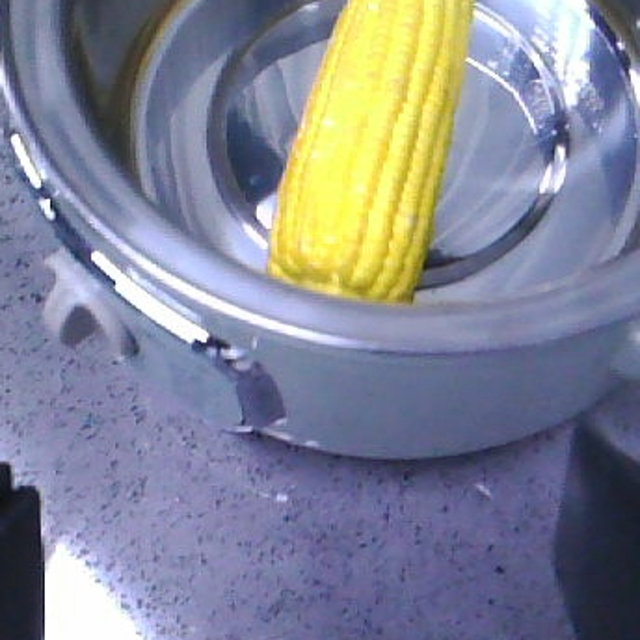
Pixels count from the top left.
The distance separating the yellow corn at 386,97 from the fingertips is 20.2 cm.
